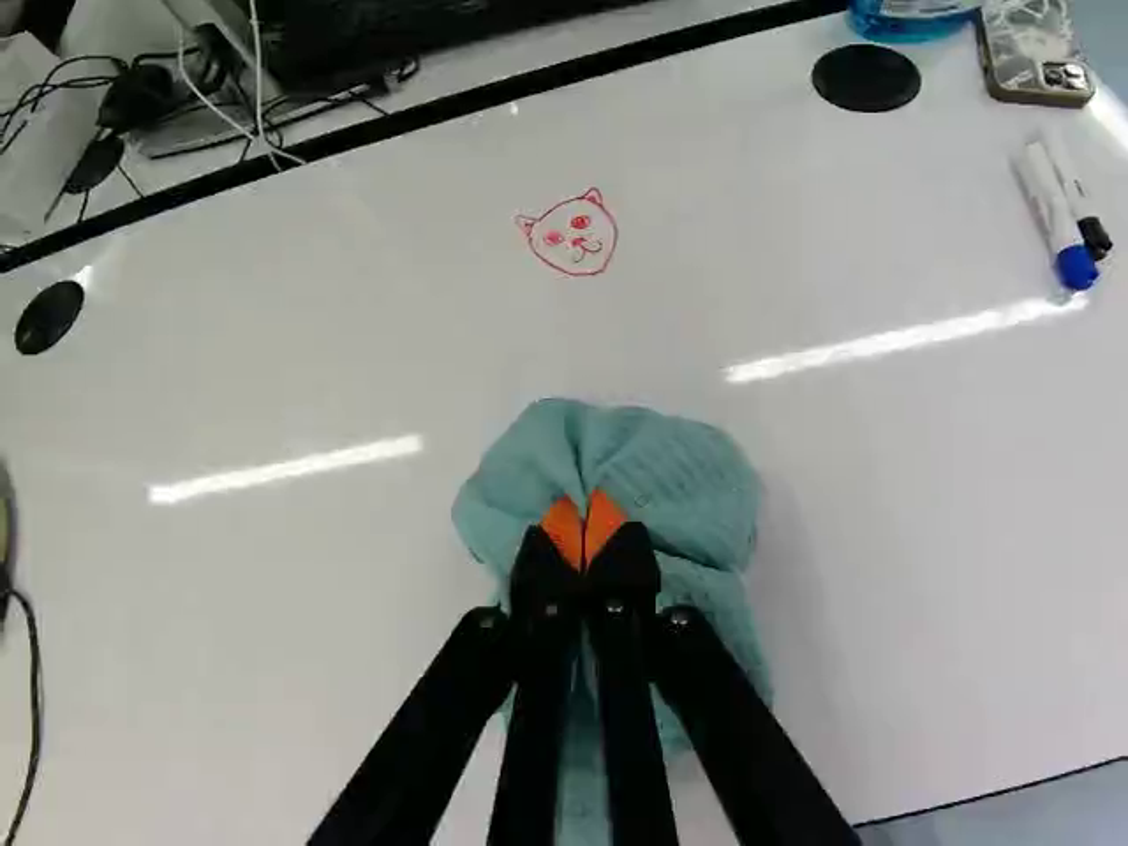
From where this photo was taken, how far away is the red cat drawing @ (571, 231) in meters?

0.354 m.

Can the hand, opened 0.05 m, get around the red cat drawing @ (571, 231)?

Nope.

